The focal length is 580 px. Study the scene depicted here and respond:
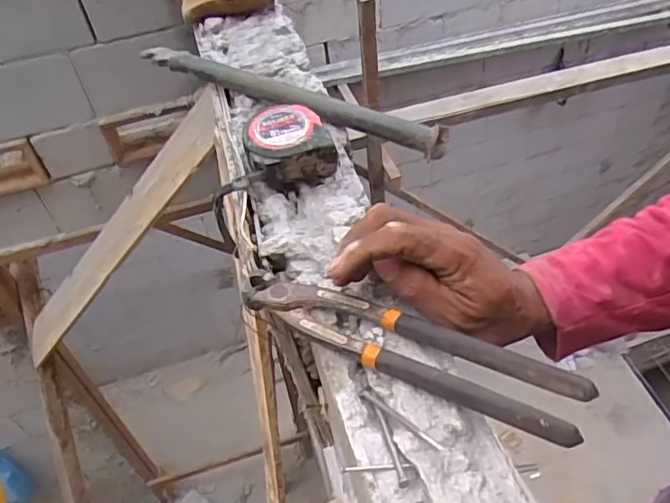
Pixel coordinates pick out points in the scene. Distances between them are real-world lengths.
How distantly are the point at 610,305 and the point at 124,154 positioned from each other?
5.203 ft

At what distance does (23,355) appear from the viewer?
87.26 inches

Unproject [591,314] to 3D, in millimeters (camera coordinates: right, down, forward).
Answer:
(173, 42, 389)

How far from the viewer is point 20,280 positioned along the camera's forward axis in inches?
76.95

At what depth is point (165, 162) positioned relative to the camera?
1548mm

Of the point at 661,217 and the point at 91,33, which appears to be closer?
the point at 661,217

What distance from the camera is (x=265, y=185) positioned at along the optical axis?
0.469 m

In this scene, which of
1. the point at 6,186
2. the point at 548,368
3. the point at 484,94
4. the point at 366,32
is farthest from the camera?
the point at 484,94

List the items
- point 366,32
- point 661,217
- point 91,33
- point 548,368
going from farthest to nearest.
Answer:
point 366,32
point 91,33
point 661,217
point 548,368

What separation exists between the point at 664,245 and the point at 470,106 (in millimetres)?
2053

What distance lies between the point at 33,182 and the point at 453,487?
1.690m

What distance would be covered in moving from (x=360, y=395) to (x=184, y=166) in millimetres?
1240

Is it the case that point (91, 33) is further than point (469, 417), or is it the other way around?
point (91, 33)

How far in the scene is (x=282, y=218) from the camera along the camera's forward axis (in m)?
0.450

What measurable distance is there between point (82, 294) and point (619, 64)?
229.8 centimetres

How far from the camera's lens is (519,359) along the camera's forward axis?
12.66 inches

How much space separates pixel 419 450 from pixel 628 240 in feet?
0.687

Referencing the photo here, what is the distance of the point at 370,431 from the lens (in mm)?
329

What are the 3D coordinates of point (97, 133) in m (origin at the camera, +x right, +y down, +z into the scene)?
(-0.674, -0.334, 1.644)

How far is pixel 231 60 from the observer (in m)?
0.619

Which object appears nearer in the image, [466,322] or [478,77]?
[466,322]

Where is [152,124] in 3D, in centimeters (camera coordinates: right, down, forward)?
(-52.5, -36.5, 166.8)

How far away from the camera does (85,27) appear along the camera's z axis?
147.6cm
